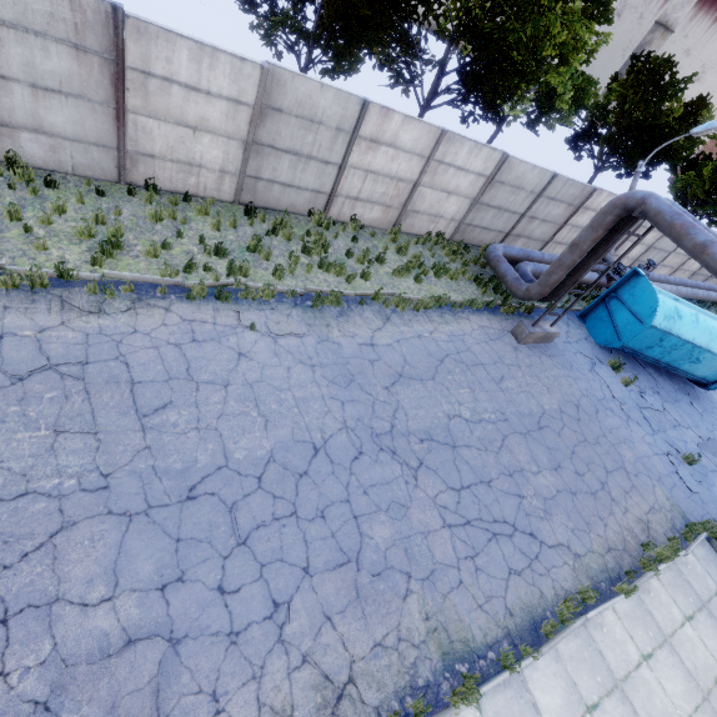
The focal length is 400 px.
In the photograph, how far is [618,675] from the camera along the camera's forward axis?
703 centimetres

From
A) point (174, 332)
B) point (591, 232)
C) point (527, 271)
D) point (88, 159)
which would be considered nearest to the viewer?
point (174, 332)

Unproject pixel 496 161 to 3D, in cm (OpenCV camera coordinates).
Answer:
(494, -700, 1440)

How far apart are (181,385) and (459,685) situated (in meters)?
6.76

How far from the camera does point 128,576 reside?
5.27 meters

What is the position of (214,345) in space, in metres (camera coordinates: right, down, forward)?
(-2.99, -0.26, 8.37)

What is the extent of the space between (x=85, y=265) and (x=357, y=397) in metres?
6.32

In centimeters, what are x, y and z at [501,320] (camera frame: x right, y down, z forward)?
(506, -133, 1408)

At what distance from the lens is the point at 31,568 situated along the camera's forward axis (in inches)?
195

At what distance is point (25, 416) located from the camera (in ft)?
20.0

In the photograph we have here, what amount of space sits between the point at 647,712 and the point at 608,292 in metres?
13.5

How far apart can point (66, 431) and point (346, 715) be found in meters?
5.71

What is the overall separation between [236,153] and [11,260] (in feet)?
19.2

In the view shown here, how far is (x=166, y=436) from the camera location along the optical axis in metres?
6.71

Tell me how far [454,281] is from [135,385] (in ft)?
36.1

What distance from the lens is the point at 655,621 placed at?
26.7 ft

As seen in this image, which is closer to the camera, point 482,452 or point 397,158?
point 482,452

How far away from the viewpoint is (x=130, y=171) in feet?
34.3

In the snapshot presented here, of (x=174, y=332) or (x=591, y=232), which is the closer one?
(x=174, y=332)

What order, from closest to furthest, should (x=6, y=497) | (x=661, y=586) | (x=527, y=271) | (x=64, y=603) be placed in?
(x=64, y=603), (x=6, y=497), (x=661, y=586), (x=527, y=271)

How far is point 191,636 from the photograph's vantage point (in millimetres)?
5110

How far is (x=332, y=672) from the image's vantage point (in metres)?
5.36

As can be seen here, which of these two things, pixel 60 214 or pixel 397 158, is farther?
pixel 397 158
